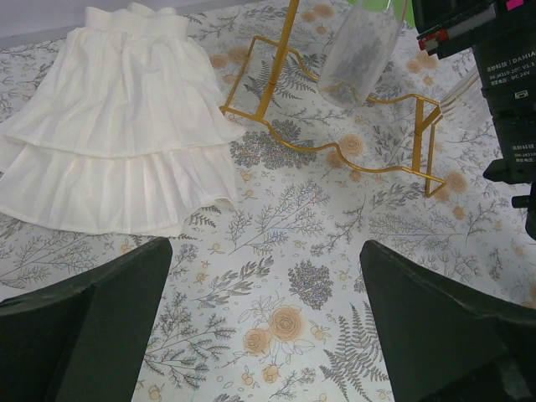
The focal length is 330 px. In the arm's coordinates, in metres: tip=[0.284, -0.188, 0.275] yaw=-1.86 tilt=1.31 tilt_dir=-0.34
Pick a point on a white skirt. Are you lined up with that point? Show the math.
White skirt: pixel (118, 160)
Spot straight below the gripper: (222, 313)
Offset right in the picture ≈ -0.139 m
Offset up in the picture ≈ 0.170 m
Picture right, in the arm's axes = (cos(yaw), sin(yaw)) = (cos(-1.86), sin(-1.86)) = (-0.285, -0.958)
Picture up, in the arm's axes = (-sin(yaw), cos(yaw)) = (0.958, -0.285)
Move = offset right × picture right + offset up × picture up = -0.139 × (-0.285, -0.958) + 0.170 × (0.958, -0.285) = (0.202, 0.085) m
New position = tip + move = (0.284, -0.188) + (0.202, 0.085) = (0.486, -0.103) m
Length of the move = √(0.202² + 0.085²) = 0.219 m
Lined up (within 0.02 m)? 0.219 ≥ 0.02, so no
